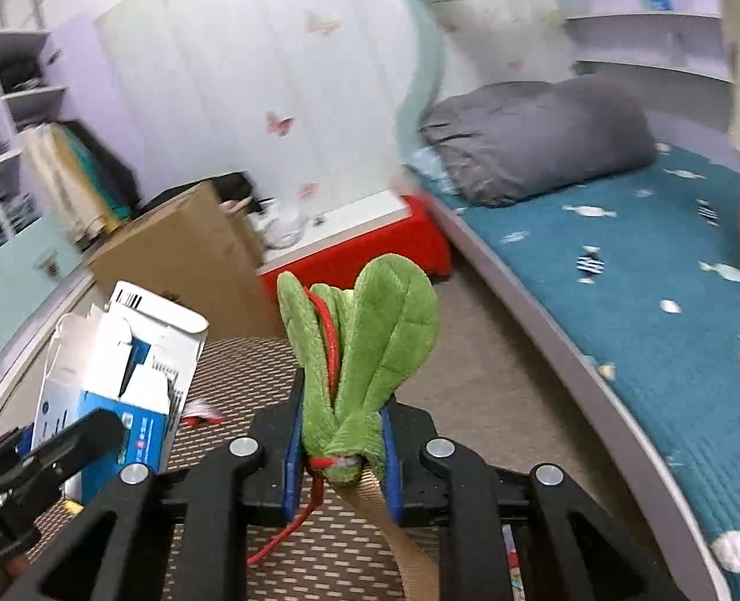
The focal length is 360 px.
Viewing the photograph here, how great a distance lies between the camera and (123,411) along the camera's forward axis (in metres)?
0.130

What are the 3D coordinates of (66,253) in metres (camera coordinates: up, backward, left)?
(0.165, -0.956, 1.098)

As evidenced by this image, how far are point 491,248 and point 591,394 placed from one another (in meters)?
0.539

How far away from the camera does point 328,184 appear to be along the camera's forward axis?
1.687 metres

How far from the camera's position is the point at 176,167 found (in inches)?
58.45

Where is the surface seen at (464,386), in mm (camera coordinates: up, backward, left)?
(-292, -1175, -325)

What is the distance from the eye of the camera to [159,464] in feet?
0.439

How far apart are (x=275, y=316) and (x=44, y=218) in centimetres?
103.3

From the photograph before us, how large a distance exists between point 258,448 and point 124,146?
5.957 ft

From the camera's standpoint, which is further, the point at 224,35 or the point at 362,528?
the point at 224,35

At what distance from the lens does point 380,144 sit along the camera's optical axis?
161.8 centimetres

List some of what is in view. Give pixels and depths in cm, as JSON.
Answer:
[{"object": "grey carpeted floor", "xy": [504, 373], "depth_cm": 115.5}, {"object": "green plush leaf toy", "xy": [358, 350], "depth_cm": 9.7}]

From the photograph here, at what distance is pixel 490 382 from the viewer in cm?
114.6

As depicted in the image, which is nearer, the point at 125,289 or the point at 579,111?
the point at 125,289

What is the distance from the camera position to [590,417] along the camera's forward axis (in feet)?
2.084

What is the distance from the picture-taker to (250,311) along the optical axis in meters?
1.216

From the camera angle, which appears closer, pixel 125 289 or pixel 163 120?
pixel 125 289

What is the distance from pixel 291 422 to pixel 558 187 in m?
1.309
